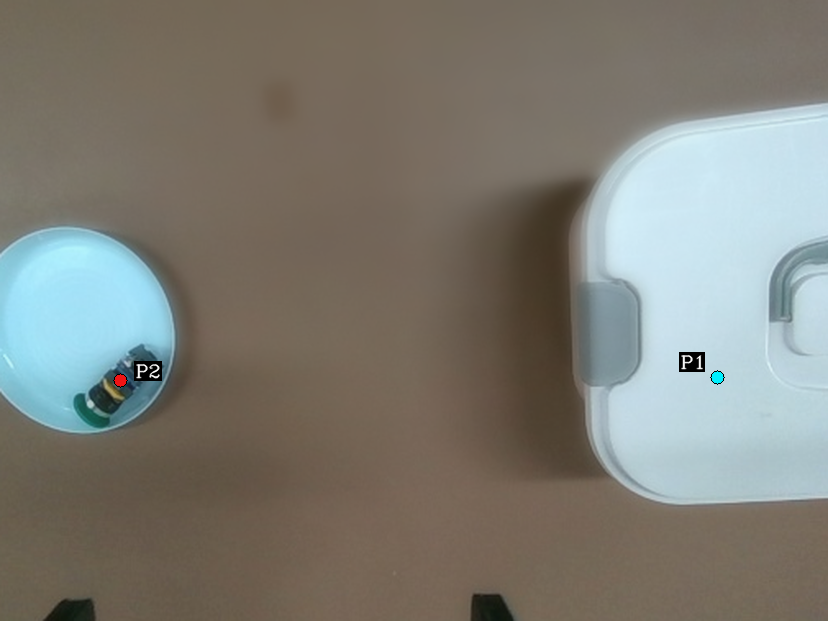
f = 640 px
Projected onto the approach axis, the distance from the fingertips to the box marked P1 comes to 23 cm.
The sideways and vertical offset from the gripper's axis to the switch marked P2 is 17 cm to the left and 2 cm up.
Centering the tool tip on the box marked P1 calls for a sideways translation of 25 cm to the right.
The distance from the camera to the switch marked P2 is 54 cm.
